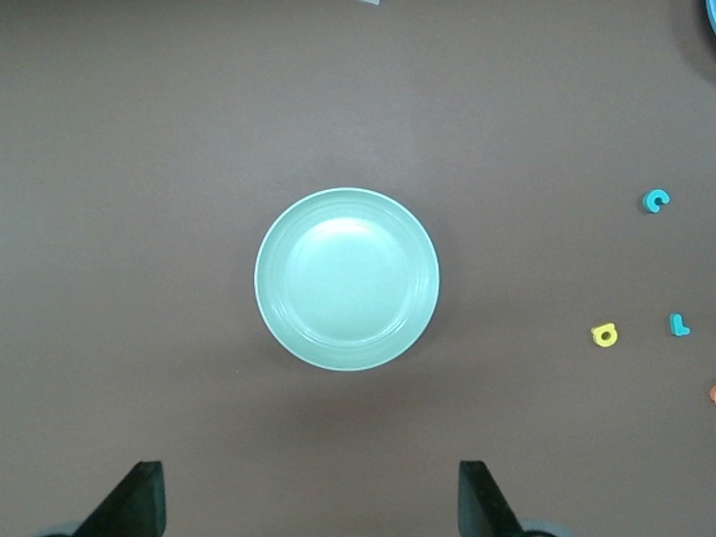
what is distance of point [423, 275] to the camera approximately 54.5 cm
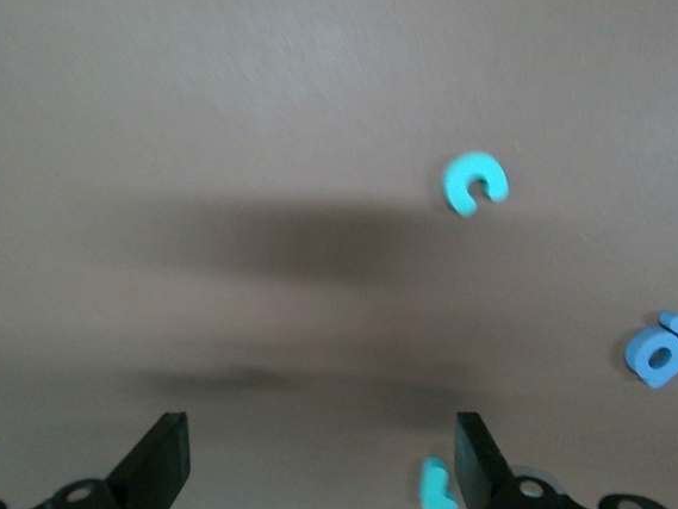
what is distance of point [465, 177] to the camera approximately 18.4 cm
